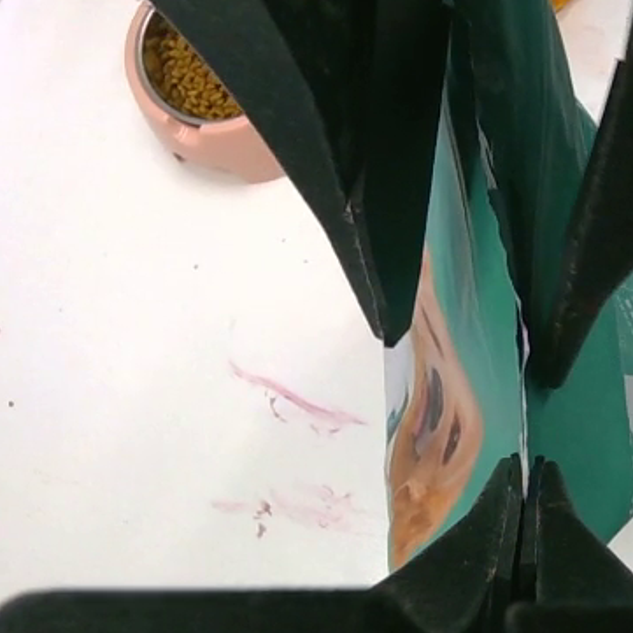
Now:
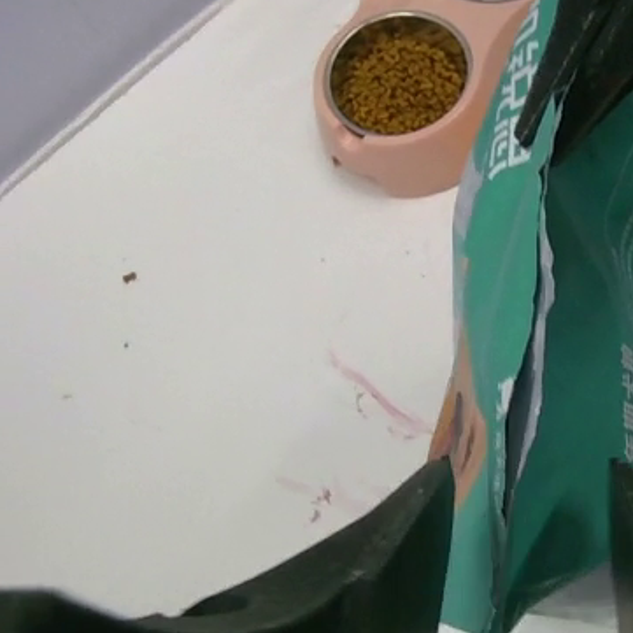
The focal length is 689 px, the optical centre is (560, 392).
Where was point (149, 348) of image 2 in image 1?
[38, 401]
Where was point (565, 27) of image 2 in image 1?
moved
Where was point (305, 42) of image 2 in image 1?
[107, 25]
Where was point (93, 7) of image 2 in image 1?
out of view
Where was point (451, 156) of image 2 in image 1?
hidden
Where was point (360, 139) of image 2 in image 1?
[196, 130]
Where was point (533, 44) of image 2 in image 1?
moved
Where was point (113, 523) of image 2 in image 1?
[55, 587]
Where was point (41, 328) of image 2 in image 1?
out of view
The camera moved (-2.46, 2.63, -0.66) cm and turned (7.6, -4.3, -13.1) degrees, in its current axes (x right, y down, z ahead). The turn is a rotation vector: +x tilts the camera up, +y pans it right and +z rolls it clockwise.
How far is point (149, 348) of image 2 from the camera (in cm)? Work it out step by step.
In image 1: (38, 401)
Lens distortion: too large to triangulate
Depth ~ 54.8 cm
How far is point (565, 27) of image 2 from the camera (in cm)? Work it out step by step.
In image 1: it moved, so can't triangulate
Depth ~ 14.7 cm
